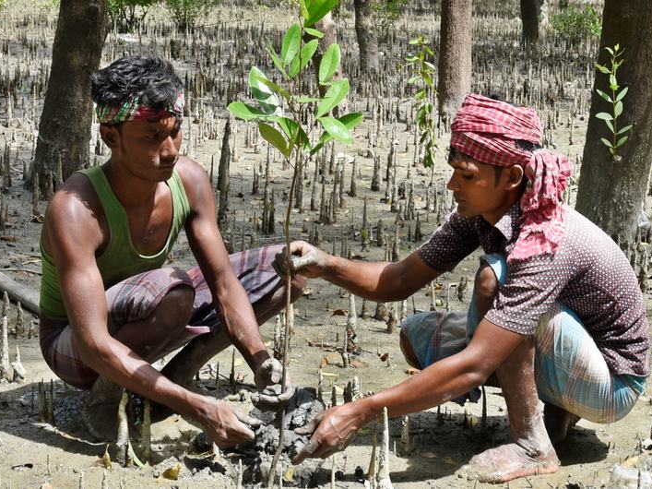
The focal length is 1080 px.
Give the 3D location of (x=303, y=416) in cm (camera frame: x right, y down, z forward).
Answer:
(-7, 53, 337)

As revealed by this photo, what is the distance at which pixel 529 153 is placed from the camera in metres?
3.36

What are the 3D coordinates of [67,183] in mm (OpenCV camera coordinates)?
(-830, -197, 3494)

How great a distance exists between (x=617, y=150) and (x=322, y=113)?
13.0 ft

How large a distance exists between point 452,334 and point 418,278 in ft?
0.79

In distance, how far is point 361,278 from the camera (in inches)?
153

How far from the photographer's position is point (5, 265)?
578cm

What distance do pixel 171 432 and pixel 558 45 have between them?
15.4 m

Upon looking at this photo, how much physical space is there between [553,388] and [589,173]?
314cm

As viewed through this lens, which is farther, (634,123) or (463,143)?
(634,123)

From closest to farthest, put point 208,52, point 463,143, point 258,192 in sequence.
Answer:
point 463,143
point 258,192
point 208,52

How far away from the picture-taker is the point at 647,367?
142 inches

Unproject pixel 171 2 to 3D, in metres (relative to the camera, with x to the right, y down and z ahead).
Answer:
(-2.45, -3.85, 17.25)

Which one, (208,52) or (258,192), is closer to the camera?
(258,192)

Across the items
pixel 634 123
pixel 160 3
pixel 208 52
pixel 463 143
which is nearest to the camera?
pixel 463 143

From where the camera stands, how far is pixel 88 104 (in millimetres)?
7116

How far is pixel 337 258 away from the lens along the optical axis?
381 cm

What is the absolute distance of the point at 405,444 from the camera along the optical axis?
12.2 ft

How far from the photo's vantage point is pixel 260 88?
9.11ft

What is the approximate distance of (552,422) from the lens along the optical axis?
3741 millimetres

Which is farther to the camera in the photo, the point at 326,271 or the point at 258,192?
the point at 258,192

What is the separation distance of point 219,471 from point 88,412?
56cm

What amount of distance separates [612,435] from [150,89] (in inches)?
80.0
